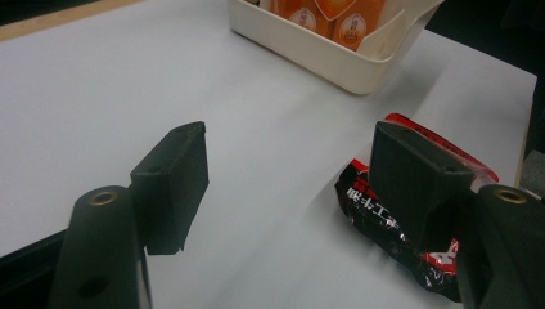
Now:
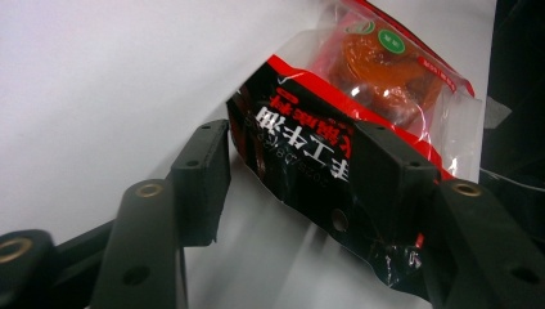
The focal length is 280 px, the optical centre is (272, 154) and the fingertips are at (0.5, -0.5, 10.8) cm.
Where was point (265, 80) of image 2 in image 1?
[350, 173]
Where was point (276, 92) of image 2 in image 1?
[356, 179]
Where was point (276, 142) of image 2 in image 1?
[358, 205]
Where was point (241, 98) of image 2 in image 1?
[339, 183]
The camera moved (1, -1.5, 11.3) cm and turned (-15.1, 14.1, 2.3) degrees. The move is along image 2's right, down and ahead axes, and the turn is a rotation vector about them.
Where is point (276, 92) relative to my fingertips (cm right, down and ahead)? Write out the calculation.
Match in image 1: (356, 179)
Lens distortion: small, but the point shifts too little to triangulate reliably
Depth ≈ 10.8 cm
Right of the camera = (x - centre x) * depth / focal length = (276 - 272) * 10.8 / 280 = 0.2 cm
Down from the camera = (y - centre y) * depth / focal length = (92 - 154) * 10.8 / 280 = -2.4 cm
From the fingertips = (right, down, depth) - fingertips = (0.2, -2.4, 10.8) - (0.5, -0.5, 10.8) = (-0.3, -1.9, 0.0) cm
Between the fingers? no
